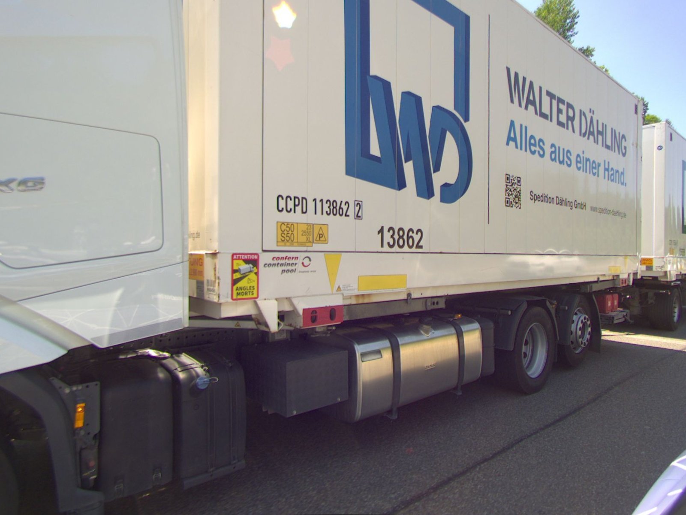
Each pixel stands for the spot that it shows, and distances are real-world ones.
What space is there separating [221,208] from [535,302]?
4383 millimetres

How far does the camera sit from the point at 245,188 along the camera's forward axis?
7.94ft

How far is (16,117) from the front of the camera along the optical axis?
5.75 ft

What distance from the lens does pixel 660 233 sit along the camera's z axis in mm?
8212

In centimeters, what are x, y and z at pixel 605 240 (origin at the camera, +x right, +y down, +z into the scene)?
(363, -22, 588)

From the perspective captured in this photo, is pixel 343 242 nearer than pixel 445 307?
Yes

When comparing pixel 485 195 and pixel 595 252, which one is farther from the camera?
pixel 595 252

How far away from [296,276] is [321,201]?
1.62 feet

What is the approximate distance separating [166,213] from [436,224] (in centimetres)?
214

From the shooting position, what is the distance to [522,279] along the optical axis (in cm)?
448

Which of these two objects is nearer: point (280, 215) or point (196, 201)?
point (196, 201)

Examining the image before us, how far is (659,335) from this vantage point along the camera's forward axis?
8.03m

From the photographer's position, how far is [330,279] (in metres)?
2.79

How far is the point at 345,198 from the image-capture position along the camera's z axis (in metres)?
2.86

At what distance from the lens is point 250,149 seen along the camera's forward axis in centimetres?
246

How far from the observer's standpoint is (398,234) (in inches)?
125

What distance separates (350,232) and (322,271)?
349 millimetres

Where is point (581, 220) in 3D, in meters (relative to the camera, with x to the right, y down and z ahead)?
(3.00, -0.44, 5.35)

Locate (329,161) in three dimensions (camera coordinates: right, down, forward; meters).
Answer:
(-0.09, -0.61, 2.77)

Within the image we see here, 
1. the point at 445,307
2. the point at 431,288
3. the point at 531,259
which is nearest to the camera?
the point at 431,288

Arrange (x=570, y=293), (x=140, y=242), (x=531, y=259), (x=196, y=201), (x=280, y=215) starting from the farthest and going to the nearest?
1. (x=570, y=293)
2. (x=531, y=259)
3. (x=280, y=215)
4. (x=196, y=201)
5. (x=140, y=242)

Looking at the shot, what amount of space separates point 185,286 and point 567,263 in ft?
14.9

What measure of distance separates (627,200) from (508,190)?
11.4ft
